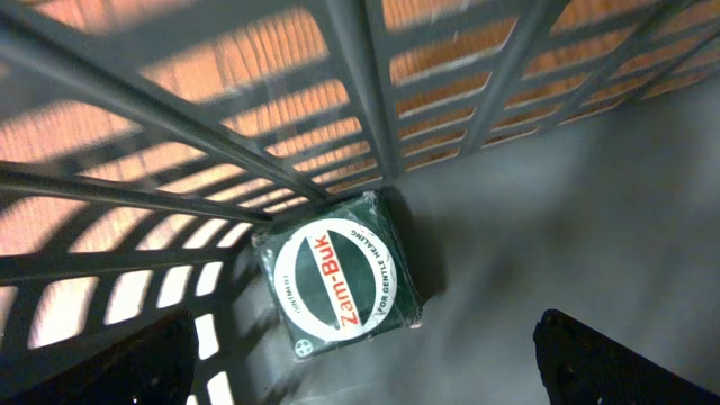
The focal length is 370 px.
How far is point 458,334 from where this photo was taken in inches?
7.55

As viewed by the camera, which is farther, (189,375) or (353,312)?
(353,312)

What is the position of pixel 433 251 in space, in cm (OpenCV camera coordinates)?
(3.8, 2.6, 19.7)

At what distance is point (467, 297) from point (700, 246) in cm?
12.0

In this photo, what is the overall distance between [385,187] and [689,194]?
0.156 m

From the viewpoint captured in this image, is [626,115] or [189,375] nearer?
[189,375]

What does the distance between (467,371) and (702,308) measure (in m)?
0.122

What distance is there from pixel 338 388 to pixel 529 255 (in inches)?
4.95

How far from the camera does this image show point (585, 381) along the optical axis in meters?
0.071

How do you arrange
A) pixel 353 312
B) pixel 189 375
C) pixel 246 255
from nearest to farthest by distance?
pixel 189 375
pixel 353 312
pixel 246 255

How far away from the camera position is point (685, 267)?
0.184 meters

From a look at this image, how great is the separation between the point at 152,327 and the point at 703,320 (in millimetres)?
243

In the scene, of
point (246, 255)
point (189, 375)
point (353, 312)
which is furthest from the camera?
point (246, 255)

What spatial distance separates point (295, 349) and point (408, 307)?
5.9 centimetres

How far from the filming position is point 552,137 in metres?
0.194

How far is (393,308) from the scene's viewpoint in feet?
0.582

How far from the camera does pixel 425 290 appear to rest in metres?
0.196

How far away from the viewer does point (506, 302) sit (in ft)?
0.626

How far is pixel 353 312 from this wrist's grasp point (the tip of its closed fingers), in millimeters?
84

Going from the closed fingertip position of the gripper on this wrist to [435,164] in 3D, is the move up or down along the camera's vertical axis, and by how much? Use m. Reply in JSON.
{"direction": "up", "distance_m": 0.055}

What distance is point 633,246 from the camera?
18.7 centimetres

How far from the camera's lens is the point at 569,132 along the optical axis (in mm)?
193

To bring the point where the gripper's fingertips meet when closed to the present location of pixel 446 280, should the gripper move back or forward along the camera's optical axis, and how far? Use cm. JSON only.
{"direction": "forward", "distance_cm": 10.0}

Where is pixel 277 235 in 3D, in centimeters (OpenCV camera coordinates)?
(-4.3, 1.6, 18.3)

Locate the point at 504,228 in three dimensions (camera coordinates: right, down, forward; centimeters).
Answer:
(7.5, 1.4, 19.3)

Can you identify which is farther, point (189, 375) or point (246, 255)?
point (246, 255)

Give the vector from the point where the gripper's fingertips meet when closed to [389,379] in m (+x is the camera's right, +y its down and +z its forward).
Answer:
(0.015, 0.060, 0.099)
